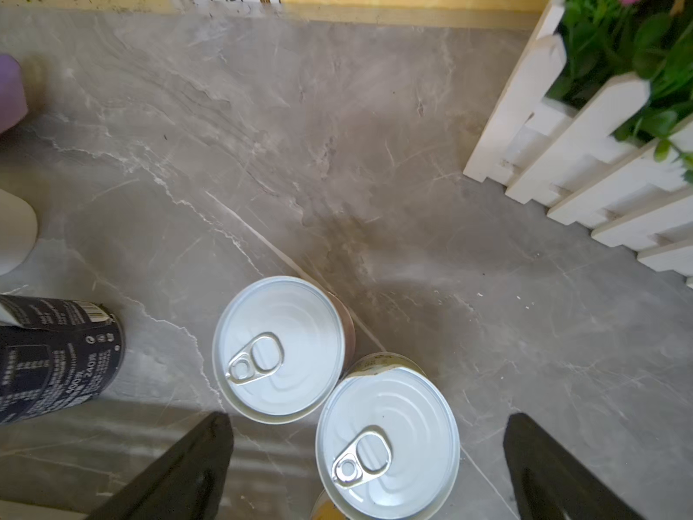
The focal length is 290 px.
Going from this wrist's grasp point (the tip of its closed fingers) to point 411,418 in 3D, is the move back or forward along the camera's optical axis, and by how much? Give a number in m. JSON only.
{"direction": "forward", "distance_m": 0.061}

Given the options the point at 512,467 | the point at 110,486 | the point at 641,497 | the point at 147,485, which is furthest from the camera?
the point at 110,486

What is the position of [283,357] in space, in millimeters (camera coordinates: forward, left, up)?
(169, 36, -52)

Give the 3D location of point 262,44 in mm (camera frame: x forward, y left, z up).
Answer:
(285, 79, 192)

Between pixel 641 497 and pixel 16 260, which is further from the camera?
pixel 16 260

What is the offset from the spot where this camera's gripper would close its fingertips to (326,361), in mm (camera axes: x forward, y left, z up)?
(71, 17, -2)

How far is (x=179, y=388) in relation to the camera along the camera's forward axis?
23.3cm

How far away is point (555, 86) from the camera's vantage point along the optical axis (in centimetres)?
14.7

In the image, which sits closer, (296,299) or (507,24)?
(296,299)

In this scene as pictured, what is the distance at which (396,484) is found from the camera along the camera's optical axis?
15.2 cm

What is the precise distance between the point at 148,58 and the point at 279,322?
289 millimetres

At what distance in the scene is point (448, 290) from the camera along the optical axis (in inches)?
8.90

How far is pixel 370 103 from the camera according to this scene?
0.263 metres

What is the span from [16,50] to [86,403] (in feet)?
1.070

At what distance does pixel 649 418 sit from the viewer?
0.643 feet

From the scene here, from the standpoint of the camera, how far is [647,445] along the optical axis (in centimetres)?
19.3

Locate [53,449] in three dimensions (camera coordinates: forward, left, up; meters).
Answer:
(0.234, 0.222, -0.134)

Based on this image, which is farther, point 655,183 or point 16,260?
point 16,260

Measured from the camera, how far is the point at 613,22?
11.8 cm

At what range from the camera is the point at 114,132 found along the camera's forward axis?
28.1 centimetres

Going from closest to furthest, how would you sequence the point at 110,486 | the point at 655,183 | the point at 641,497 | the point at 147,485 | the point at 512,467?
the point at 147,485 < the point at 512,467 < the point at 655,183 < the point at 641,497 < the point at 110,486

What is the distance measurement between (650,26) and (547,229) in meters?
0.144

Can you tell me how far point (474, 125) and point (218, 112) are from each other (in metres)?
0.231

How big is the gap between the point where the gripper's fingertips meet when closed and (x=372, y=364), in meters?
0.085

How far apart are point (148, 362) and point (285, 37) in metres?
0.294

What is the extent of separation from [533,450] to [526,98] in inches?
6.08

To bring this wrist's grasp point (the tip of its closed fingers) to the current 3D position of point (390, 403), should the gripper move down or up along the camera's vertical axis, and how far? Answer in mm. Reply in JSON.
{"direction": "down", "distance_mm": 22}
